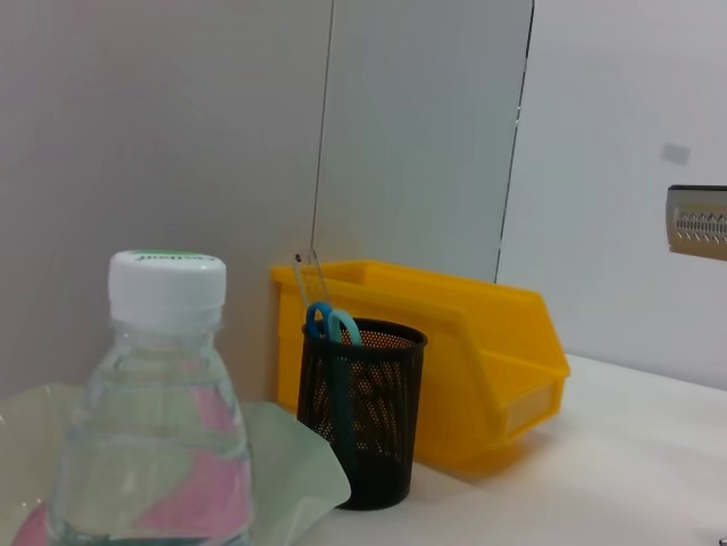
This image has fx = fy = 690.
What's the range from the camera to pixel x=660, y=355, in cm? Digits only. 85.7
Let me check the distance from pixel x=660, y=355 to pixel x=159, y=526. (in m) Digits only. 0.793
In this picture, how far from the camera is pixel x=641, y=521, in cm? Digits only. 45.8
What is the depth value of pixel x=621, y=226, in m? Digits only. 0.869
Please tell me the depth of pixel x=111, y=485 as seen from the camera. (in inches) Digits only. 7.5
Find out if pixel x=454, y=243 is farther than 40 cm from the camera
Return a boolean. true
